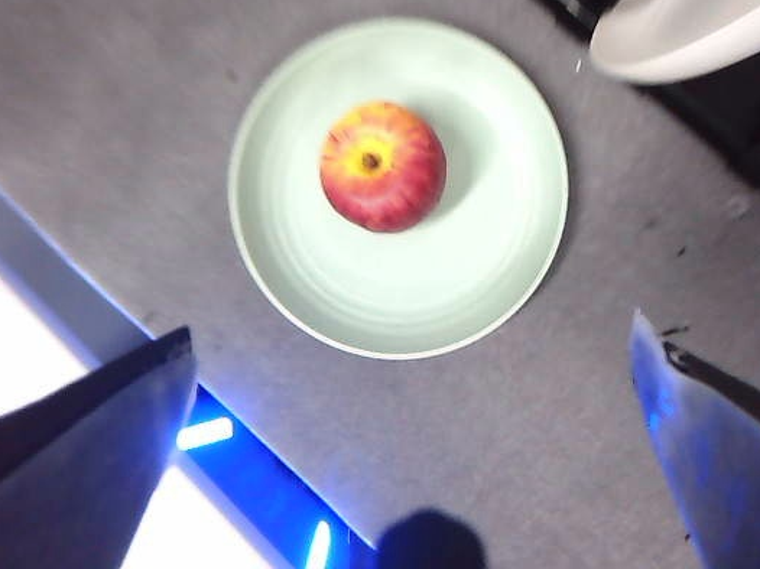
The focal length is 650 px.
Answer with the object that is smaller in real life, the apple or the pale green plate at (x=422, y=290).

apple

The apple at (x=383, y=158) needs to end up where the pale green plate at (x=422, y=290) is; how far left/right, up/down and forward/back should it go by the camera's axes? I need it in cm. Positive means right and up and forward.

[2, -8, 6]

